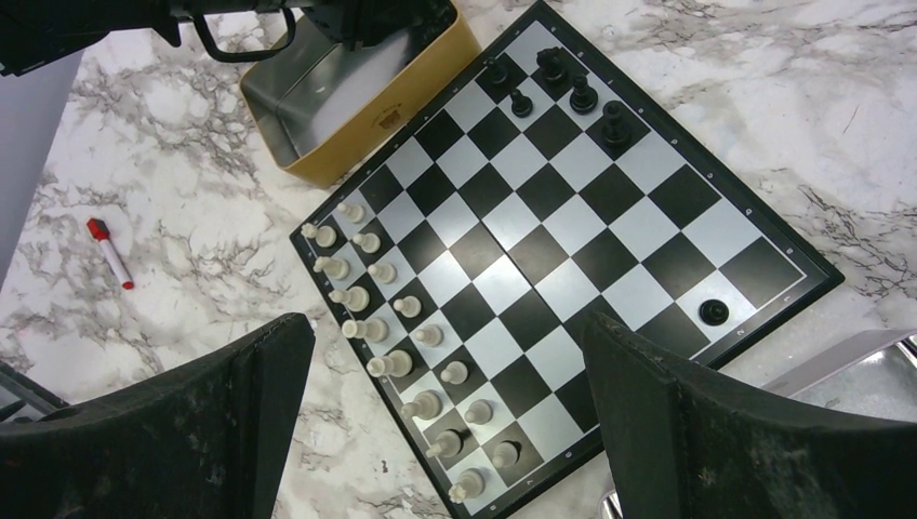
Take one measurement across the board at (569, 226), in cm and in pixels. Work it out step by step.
True size ~ 25.3 cm
Edges: (395, 349), (694, 138)
Size in the image = sqrt((694 - 395)**2 + (349 - 138)**2) = 366 px
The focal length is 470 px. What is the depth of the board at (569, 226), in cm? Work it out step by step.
Distance = focal length * true size / size in the image = 470 * 25.3 / 366 = 32.5 cm
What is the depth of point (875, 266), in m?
0.269
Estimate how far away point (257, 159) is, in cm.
46.1
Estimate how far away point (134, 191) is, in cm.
52.3
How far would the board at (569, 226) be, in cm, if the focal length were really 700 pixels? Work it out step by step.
Distance = focal length * true size / size in the image = 700 * 25.3 / 366 = 48.4 cm
